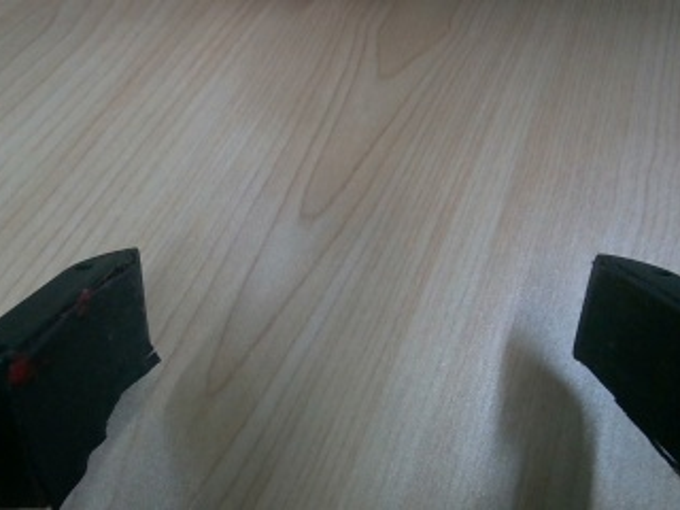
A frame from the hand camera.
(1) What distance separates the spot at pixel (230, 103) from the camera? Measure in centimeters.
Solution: About 14.5 centimeters.
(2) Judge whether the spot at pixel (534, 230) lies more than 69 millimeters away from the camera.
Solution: Yes.
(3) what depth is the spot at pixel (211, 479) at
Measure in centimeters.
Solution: About 9.2 centimeters.
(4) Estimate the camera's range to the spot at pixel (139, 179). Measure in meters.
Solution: About 0.130 meters.
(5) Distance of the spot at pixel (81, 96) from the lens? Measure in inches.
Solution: About 5.8 inches.
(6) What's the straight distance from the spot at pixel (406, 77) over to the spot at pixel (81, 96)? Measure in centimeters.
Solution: About 10.7 centimeters.
